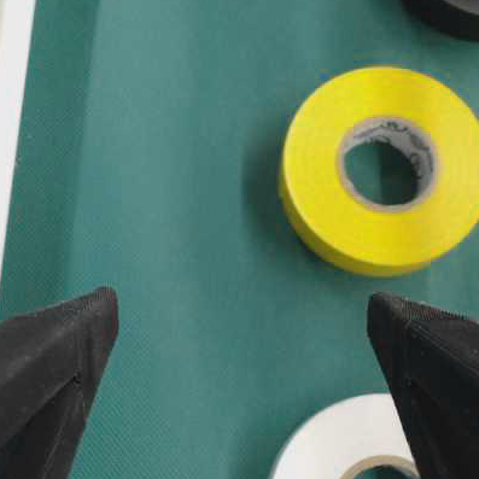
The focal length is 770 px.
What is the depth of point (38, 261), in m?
0.274
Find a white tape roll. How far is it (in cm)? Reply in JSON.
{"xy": [354, 437], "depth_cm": 24.9}
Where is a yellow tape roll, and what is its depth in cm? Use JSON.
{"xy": [397, 106], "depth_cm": 27.5}
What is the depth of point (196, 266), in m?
0.277
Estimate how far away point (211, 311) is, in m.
0.273
